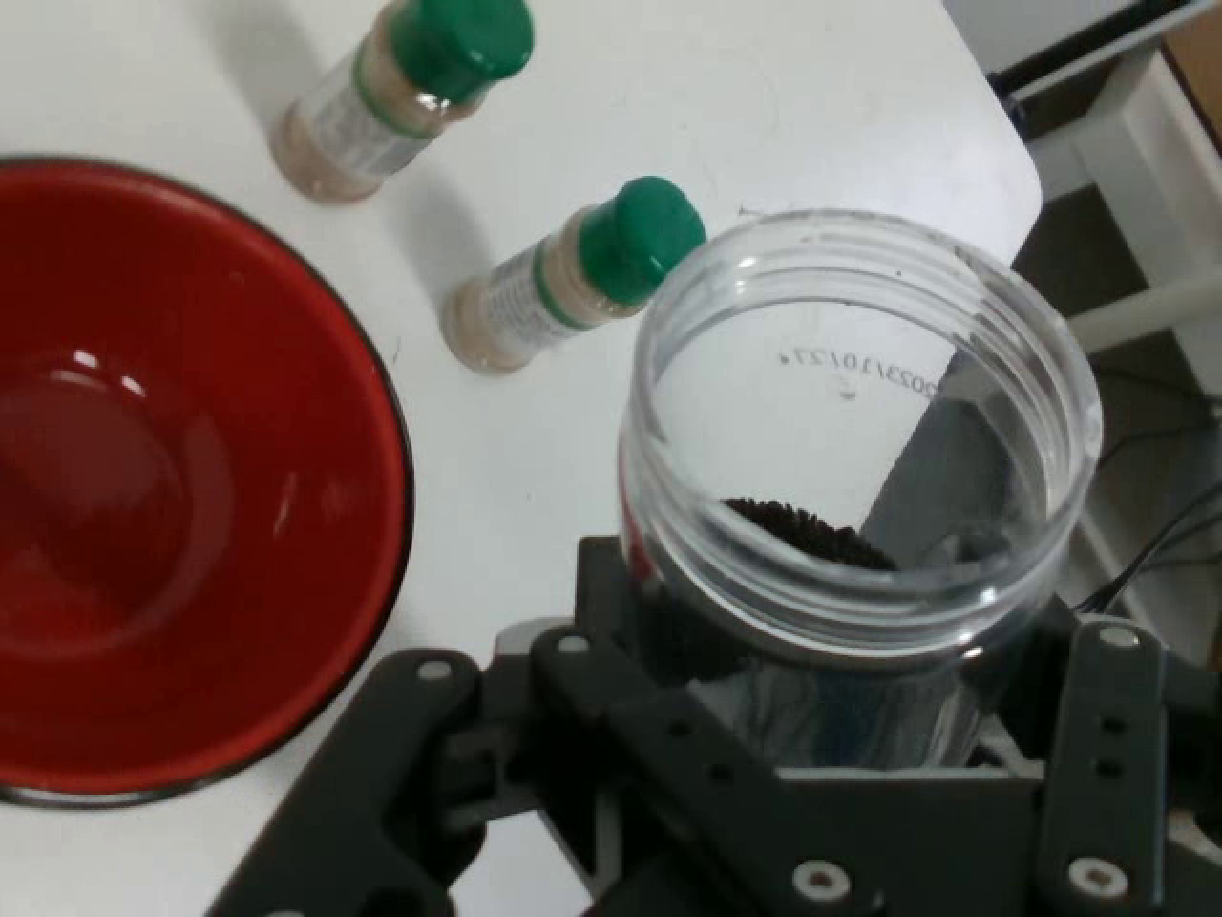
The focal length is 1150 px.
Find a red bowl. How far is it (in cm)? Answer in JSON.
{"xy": [205, 459], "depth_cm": 33.5}
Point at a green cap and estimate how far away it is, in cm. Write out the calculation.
Pixel: (634, 239)
Opposite edges: (591, 282), (681, 193)
Apparent size = sqrt((681 - 591)^2 + (282 - 193)^2) = 127 px
True size ≈ 3.9 cm
Depth = focal length * true size / apparent size = 1150 * 3.9 / 127 = 35.3 cm
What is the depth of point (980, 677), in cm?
15.6
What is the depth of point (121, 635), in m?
0.315
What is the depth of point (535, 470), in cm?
42.7
